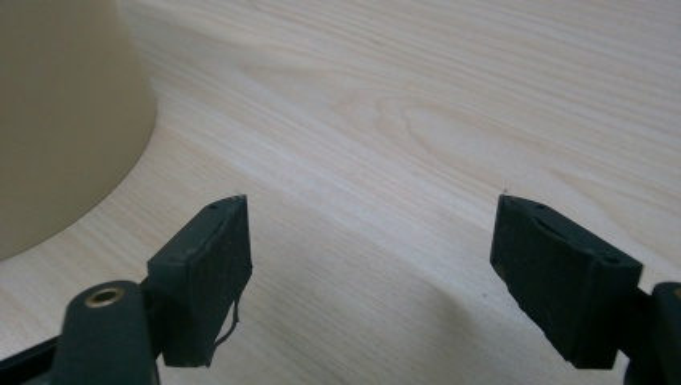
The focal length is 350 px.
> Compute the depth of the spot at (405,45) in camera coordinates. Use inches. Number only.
7.9
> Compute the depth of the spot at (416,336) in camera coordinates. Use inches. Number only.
4.4
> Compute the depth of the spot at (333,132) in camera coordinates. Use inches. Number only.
6.4
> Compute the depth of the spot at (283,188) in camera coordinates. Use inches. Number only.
5.7
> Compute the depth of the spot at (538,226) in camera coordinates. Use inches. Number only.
3.1
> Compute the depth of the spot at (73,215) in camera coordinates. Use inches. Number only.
5.2
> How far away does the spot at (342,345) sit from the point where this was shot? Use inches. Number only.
4.4
